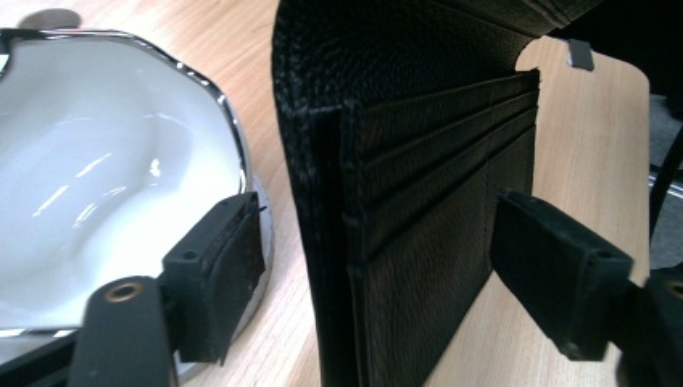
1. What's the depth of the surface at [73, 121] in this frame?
16.5 cm
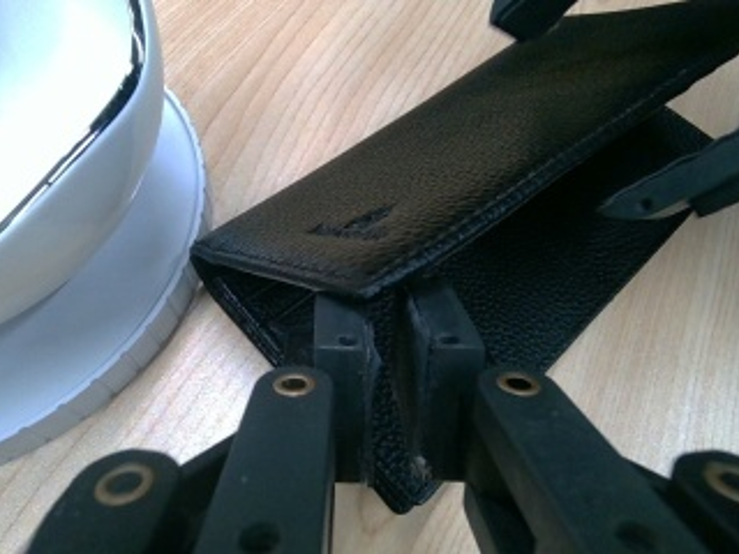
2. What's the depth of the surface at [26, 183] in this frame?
15.0 cm
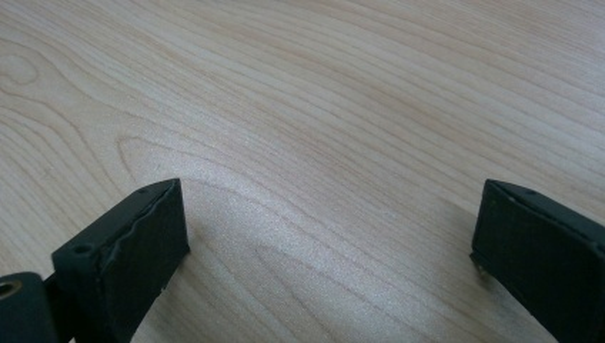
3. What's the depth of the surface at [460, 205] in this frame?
10.2 cm
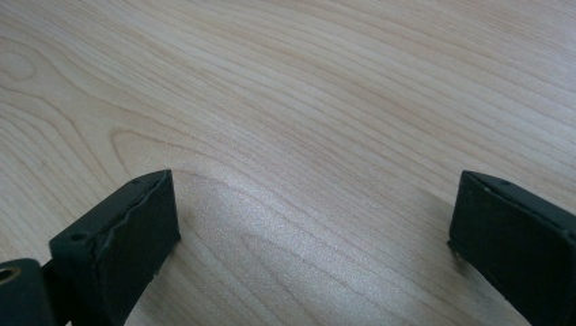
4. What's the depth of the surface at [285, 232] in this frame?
9.7 cm
